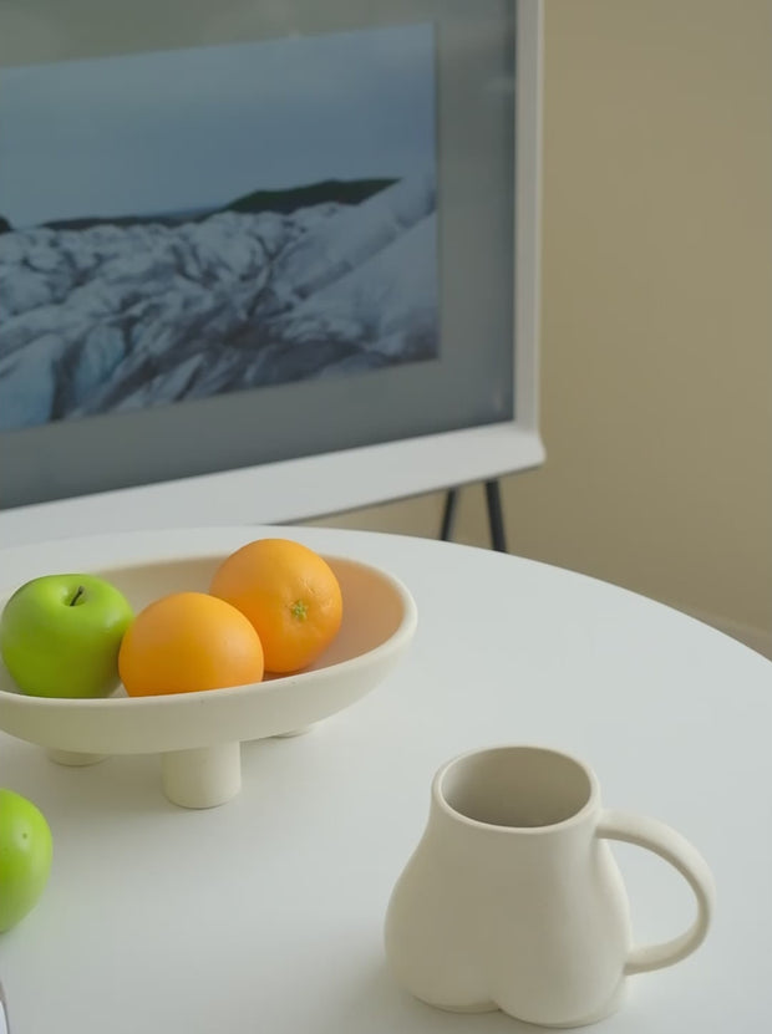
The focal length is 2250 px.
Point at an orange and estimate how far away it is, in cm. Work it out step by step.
Position in the image: (188, 647)
Edge pixels: (118, 653), (259, 640)
Size in the image = sqrt((259 - 118)**2 + (653 - 640)**2) = 142 px
Real size ~ 7.3 cm
Distance from the camera = focal length * real size / size in the image = 2250 * 7.3 / 142 = 115.7 cm
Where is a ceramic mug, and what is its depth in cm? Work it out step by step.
Position in the image: (527, 892)
Edge pixels: (392, 895), (711, 890)
Size in the image = sqrt((711 - 392)**2 + (895 - 890)**2) = 319 px
Real size ~ 14.2 cm
Distance from the camera = focal length * real size / size in the image = 2250 * 14.2 / 319 = 100.2 cm
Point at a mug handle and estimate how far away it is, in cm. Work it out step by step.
Position in the image: (684, 866)
Edge pixels: (645, 816), (685, 957)
Size in the image = sqrt((685 - 645)**2 + (957 - 816)**2) = 147 px
Real size ~ 6.5 cm
Distance from the camera = focal length * real size / size in the image = 2250 * 6.5 / 147 = 99.5 cm
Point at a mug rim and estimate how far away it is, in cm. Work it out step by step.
Position in the image: (512, 829)
Edge pixels: (432, 787), (599, 793)
Size in the image = sqrt((599 - 432)**2 + (793 - 787)**2) = 167 px
Real size ~ 7.4 cm
Distance from the camera = focal length * real size / size in the image = 2250 * 7.4 / 167 = 99.7 cm
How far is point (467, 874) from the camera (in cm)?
99.2
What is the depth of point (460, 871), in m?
0.99
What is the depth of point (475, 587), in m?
1.49
